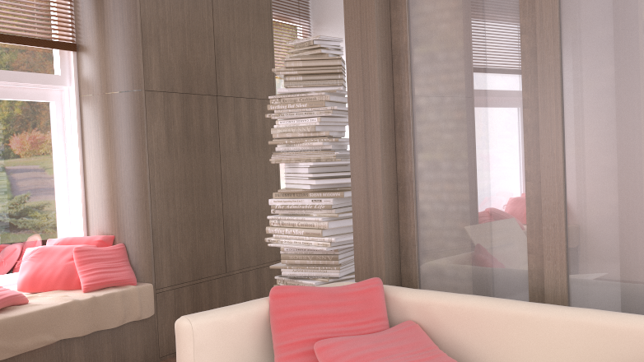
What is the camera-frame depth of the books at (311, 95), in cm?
466.4
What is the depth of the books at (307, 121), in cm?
466.1
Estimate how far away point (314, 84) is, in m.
4.655
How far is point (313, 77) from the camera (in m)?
4.654
